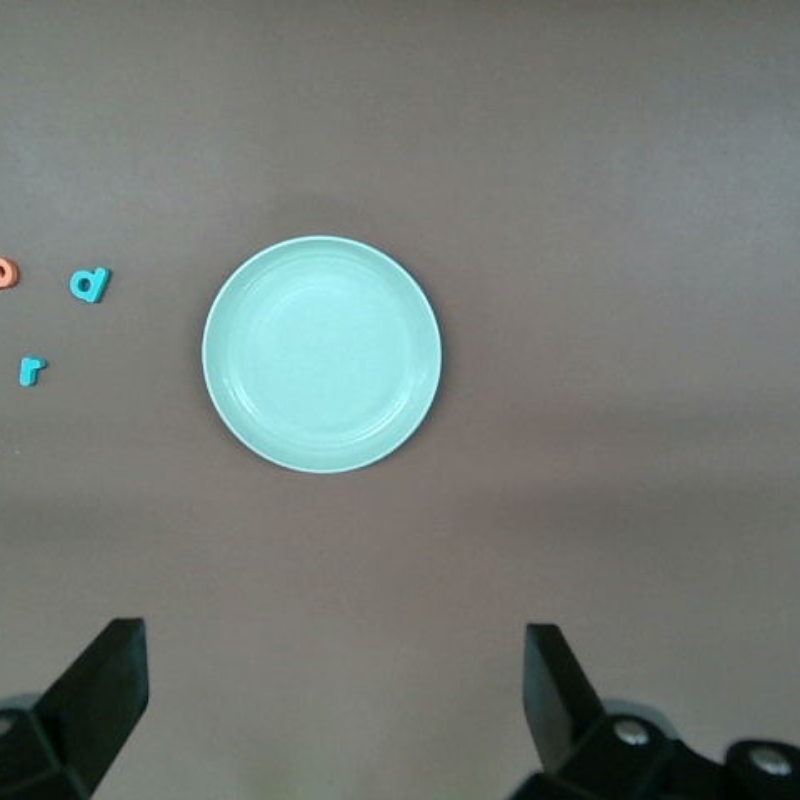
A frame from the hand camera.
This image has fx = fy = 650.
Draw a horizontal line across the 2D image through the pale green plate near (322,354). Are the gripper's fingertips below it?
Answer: yes
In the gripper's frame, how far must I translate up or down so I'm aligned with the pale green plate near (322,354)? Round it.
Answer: 6 cm up
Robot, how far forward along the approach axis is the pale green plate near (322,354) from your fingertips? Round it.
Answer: 40 cm
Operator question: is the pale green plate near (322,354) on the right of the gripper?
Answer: no
